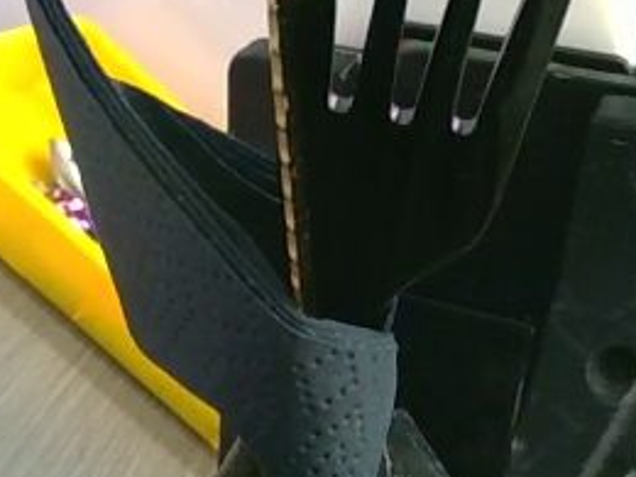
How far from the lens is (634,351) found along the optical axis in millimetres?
159

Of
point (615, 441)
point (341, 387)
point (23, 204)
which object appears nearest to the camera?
point (341, 387)

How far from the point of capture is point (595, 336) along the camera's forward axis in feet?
0.53

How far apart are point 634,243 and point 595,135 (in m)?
0.02

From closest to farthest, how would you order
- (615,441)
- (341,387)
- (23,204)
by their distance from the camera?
(341,387), (615,441), (23,204)

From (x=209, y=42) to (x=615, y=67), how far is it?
2.198 feet

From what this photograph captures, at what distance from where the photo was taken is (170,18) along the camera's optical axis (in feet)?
2.66

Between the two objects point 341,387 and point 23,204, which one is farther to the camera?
point 23,204

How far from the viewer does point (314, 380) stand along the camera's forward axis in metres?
0.09

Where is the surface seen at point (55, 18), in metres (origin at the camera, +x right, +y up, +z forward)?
(-0.027, 0.023, 0.103)

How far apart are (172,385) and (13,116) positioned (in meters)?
0.27

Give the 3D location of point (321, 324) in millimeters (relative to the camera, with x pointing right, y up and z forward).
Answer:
(0, -9, 95)

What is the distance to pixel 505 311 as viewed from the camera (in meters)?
0.17

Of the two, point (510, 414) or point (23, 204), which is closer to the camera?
point (510, 414)

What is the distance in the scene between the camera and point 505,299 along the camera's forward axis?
0.17m

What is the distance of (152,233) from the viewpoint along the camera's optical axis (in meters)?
0.10

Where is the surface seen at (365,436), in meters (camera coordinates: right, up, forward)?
(0.005, -0.020, 0.097)

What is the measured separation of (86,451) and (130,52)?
0.39m

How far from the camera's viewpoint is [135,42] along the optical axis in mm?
824

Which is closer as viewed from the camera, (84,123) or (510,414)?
(84,123)

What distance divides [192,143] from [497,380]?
0.269 ft

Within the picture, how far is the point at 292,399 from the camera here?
0.308ft

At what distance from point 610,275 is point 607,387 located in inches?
0.77
